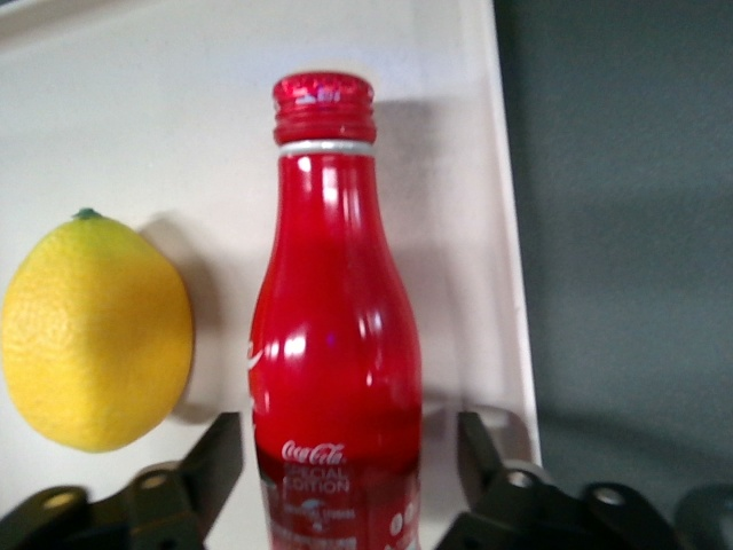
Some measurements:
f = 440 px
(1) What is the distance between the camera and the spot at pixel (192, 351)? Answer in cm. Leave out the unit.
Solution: 17.9
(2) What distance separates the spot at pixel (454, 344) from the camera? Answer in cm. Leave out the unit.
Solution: 15.2
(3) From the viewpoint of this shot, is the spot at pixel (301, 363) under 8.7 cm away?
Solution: Nope.
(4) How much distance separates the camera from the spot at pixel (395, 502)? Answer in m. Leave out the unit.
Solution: 0.122
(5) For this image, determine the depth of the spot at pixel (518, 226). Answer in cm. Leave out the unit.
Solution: 14.4
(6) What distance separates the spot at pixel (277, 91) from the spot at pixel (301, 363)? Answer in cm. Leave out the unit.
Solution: 7.1
